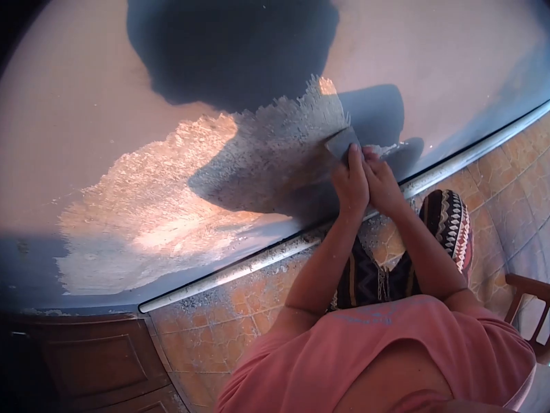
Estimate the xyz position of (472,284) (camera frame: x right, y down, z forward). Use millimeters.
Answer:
(789, 315, 525)

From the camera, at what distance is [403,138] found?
1.366ft

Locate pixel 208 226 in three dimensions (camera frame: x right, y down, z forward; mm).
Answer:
(-163, 49, 498)

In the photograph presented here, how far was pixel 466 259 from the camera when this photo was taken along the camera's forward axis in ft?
0.967

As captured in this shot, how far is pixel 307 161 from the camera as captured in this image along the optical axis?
0.398 meters

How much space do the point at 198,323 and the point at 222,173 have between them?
3.322ft

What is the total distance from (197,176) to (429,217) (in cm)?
44.8

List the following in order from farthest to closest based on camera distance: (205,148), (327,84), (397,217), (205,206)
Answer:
(205,206)
(397,217)
(205,148)
(327,84)

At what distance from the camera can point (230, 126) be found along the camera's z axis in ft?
0.820

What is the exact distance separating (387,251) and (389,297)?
0.351 metres

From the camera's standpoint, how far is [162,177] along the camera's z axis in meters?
0.279

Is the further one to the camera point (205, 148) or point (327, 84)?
point (205, 148)

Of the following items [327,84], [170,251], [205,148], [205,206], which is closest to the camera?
[327,84]

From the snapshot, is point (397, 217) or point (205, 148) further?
point (397, 217)

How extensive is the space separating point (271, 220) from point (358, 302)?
339mm

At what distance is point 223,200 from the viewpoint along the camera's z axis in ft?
1.344

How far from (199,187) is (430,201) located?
17.94 inches

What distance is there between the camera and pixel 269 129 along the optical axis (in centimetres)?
28.0

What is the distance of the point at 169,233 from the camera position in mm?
447

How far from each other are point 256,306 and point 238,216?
0.572 m

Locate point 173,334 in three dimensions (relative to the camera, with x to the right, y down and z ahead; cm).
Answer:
(-66.0, 78.2, 103.6)

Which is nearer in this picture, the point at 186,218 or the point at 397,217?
the point at 397,217

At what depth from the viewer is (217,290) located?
0.985m
